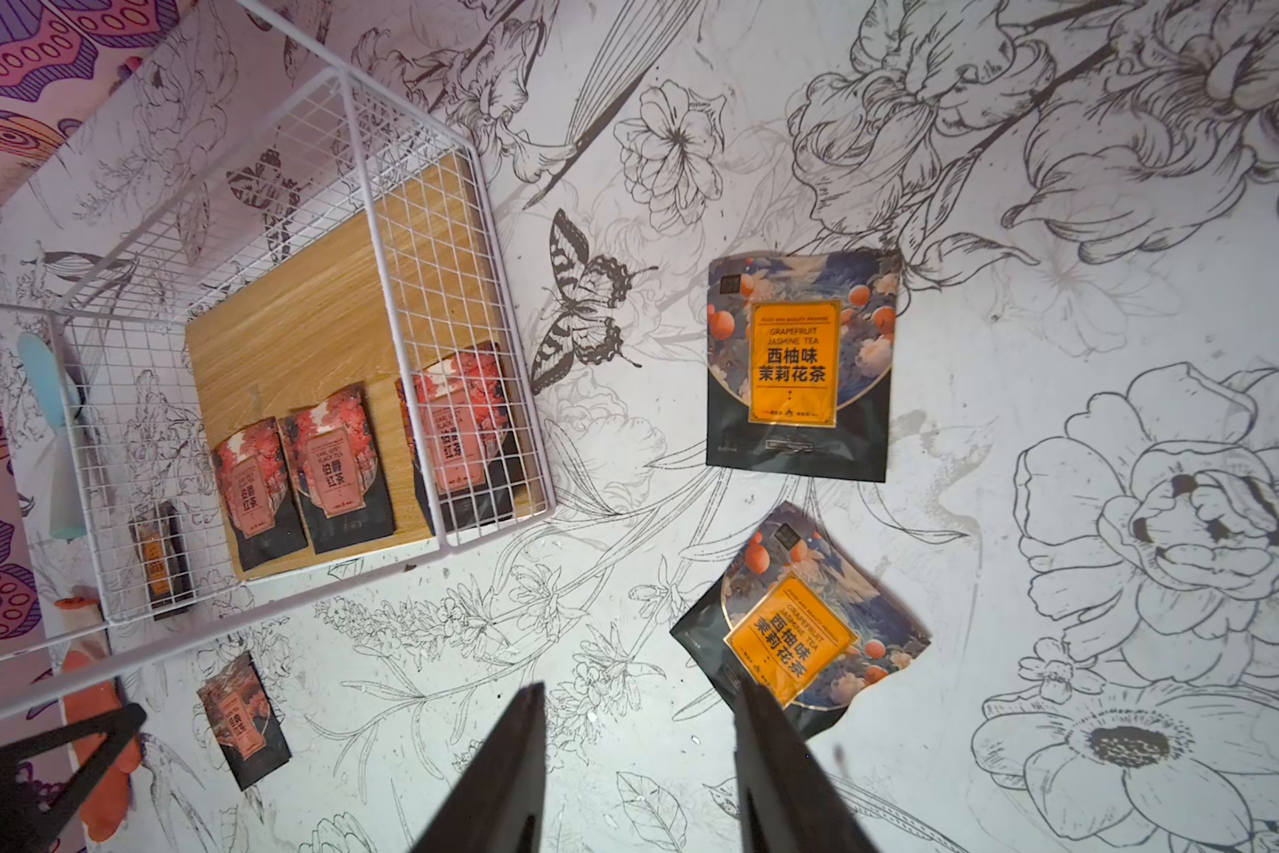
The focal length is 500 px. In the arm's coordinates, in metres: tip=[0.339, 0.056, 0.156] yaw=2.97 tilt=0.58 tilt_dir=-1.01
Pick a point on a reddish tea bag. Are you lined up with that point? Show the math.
Reddish tea bag: at (251, 471)
Spot straight below the gripper: (768, 540)
Error right in the image ~ -0.358 m
Error up in the image ~ 0.012 m
Image right, in the arm's axes = (cos(yaw), sin(yaw)) = (cos(2.97), sin(2.97)) = (-0.985, 0.171)
Image up, in the arm's axes = (-sin(yaw), cos(yaw)) = (-0.171, -0.985)
Move = error right * image right + error up * image up = -0.358 * (-0.985, 0.171) + 0.012 * (-0.171, -0.985) = (0.351, -0.073) m
New position = tip + move = (0.339, 0.056) + (0.351, -0.073) = (0.690, -0.017) m
Distance to move = sqrt(0.351**2 + (-0.073)**2) = 0.359 m
Lined up (within 0.02 m)? 0.359 >= 0.02, so no
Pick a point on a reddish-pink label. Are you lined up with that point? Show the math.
Reddish-pink label: at (335, 484)
Spot straight below the gripper: (768, 540)
Error right in the image ~ -0.272 m
Error up in the image ~ 0.009 m
Image right, in the arm's axes = (cos(yaw), sin(yaw)) = (cos(2.97), sin(2.97)) = (-0.985, 0.171)
Image up, in the arm's axes = (-sin(yaw), cos(yaw)) = (-0.171, -0.985)
Move = error right * image right + error up * image up = -0.272 * (-0.985, 0.171) + 0.009 * (-0.171, -0.985) = (0.266, -0.055) m
New position = tip + move = (0.339, 0.056) + (0.266, -0.055) = (0.605, 0.001) m
Distance to move = sqrt(0.266**2 + (-0.055)**2) = 0.272 m
Lined up (within 0.02 m)? 0.272 >= 0.02, so no
